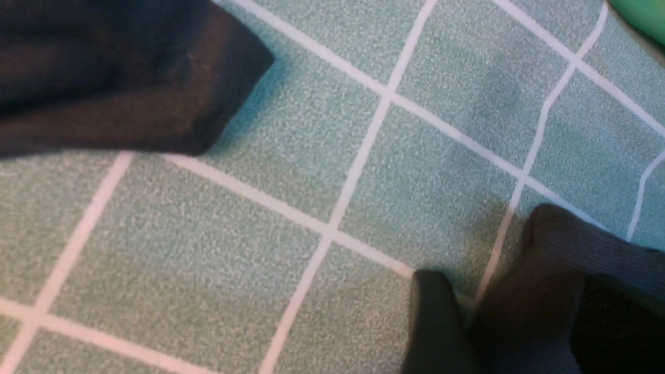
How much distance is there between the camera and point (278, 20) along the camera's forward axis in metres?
0.109

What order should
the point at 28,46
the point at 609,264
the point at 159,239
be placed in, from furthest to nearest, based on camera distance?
the point at 609,264, the point at 159,239, the point at 28,46

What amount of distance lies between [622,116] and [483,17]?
0.060 meters

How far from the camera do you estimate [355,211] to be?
4.54 inches

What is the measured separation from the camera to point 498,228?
0.433 ft

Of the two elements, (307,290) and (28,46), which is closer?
(28,46)

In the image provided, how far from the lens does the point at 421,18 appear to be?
0.124 meters

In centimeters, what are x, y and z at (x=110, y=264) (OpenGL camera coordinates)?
(-4.5, -1.4, -9.4)

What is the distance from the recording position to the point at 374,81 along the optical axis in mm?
118

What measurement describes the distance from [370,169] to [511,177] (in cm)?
4.5

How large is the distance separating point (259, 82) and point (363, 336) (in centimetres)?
6.6

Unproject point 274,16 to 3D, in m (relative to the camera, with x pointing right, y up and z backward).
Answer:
(-0.014, 0.041, -0.109)

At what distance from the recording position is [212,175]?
0.102 m

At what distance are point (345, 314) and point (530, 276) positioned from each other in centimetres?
5.0

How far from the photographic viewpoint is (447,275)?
0.125 m

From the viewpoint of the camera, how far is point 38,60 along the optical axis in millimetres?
74

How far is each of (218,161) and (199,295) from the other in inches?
1.15

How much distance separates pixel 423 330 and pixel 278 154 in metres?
0.050

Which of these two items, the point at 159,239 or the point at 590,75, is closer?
the point at 159,239

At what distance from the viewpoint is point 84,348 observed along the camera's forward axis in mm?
92

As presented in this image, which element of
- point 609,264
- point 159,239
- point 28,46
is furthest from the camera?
point 609,264

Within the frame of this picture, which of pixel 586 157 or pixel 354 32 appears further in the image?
pixel 586 157

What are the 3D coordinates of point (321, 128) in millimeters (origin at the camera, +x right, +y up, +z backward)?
(-3, 16, -112)
